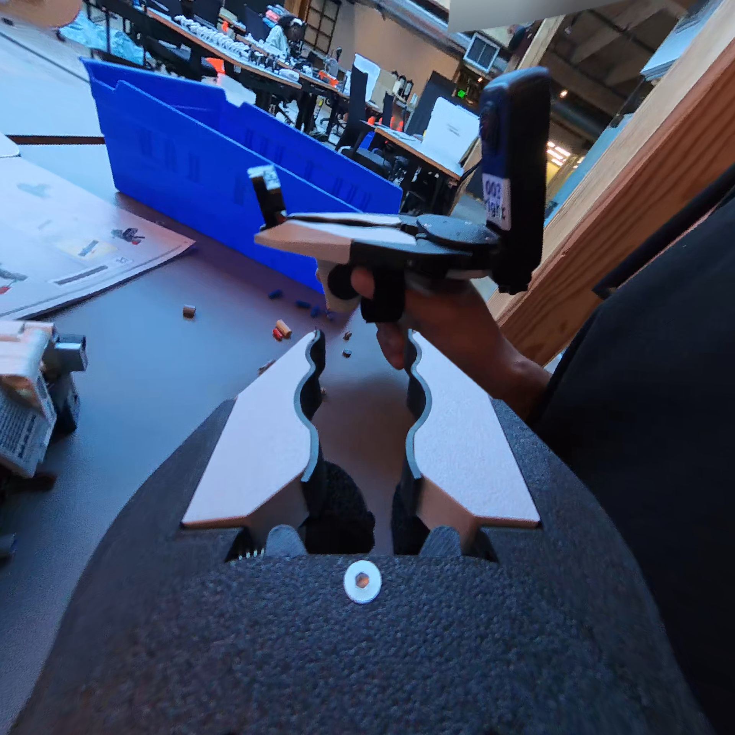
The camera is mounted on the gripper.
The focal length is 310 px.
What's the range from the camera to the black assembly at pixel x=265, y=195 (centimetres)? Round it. 18
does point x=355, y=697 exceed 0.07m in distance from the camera no
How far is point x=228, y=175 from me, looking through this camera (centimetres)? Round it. 29
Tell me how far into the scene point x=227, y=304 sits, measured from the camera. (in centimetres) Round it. 27
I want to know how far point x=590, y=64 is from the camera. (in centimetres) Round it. 481
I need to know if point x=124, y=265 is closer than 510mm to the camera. yes
